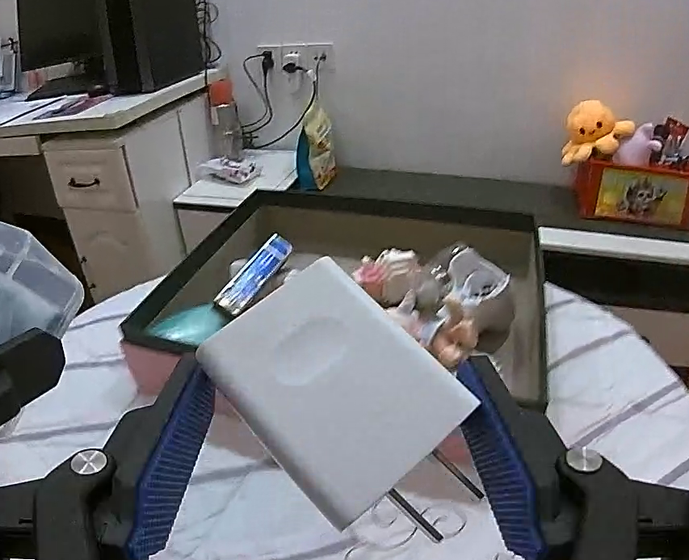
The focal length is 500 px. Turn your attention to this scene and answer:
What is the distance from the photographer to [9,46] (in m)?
1.580

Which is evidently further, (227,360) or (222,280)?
(222,280)

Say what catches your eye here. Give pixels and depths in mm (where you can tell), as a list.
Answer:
- white charger block (338, 385): 98 mm
- black tray (535, 317)

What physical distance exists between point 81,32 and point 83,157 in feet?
1.899

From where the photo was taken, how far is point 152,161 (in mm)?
1173

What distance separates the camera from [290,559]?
231mm

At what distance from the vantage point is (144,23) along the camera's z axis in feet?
3.620

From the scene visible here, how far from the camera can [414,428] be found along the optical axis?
0.094 m

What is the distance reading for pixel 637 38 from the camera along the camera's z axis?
40.89 inches

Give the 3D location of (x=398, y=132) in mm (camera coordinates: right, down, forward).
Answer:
(158, -424, 1391)

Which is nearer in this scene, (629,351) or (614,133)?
(629,351)

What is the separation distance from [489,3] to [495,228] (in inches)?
38.95

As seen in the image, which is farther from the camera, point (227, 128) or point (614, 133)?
point (227, 128)

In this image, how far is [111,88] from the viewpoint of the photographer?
3.954 feet

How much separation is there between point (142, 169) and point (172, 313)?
0.915m

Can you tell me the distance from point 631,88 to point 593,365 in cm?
114.2

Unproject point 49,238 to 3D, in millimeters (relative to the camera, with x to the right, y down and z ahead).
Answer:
(-1349, -167, 1996)

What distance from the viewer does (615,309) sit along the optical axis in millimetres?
1068
